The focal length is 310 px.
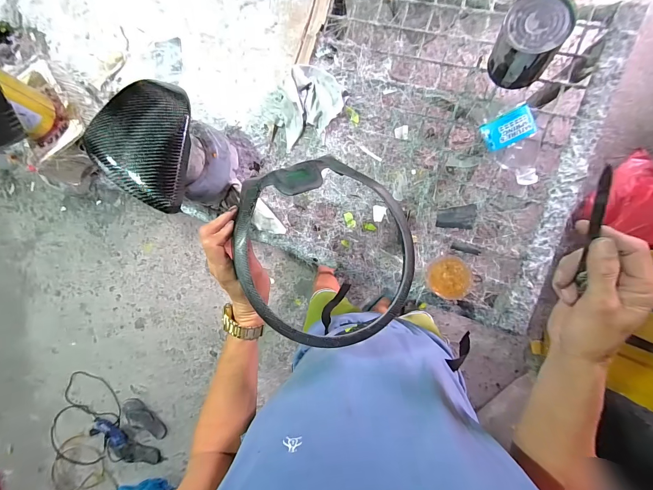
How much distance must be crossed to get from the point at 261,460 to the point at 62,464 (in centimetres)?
212.9

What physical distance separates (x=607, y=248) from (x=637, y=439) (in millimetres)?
1035

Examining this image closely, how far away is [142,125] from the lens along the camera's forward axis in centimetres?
51.8

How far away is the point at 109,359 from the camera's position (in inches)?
61.90

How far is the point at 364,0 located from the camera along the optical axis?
668mm

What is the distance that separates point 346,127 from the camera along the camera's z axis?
67.6cm

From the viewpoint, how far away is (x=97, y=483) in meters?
1.567

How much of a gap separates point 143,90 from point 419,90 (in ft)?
1.701

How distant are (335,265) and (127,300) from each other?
139.9 cm

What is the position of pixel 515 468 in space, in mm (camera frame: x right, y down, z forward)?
(174, 206, 284)

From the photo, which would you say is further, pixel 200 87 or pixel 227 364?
pixel 200 87

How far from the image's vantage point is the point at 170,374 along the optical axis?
5.026ft

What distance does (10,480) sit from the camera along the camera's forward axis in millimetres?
1643

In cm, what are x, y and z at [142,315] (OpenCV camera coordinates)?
(-93.5, 36.0, 155.9)

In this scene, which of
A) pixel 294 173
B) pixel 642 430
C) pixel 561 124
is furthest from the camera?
pixel 642 430

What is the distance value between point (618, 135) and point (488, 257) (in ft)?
3.776

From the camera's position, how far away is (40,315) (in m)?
1.609

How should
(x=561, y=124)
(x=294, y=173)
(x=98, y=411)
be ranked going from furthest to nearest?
(x=98, y=411), (x=561, y=124), (x=294, y=173)

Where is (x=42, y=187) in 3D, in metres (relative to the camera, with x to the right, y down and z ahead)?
(-1.489, -0.302, 1.611)

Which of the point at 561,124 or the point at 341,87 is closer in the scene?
the point at 561,124

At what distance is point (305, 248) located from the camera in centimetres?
68.6

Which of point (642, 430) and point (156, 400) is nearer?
point (642, 430)

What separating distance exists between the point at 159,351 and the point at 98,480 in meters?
0.769
